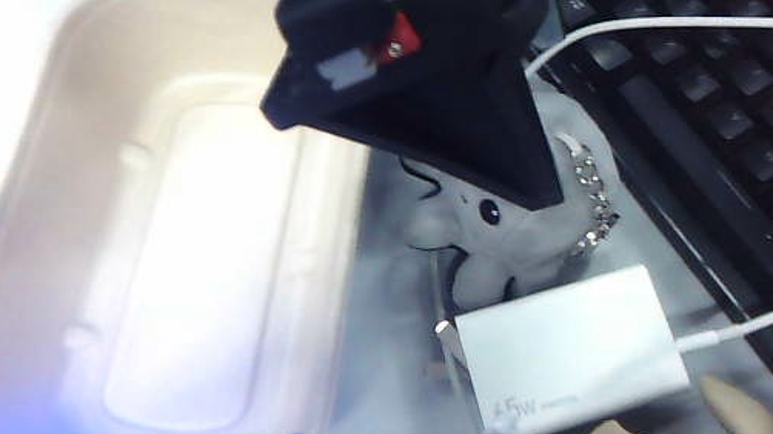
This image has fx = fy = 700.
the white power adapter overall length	65 millimeters
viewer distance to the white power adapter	224 millimeters
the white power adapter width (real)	41 millimeters
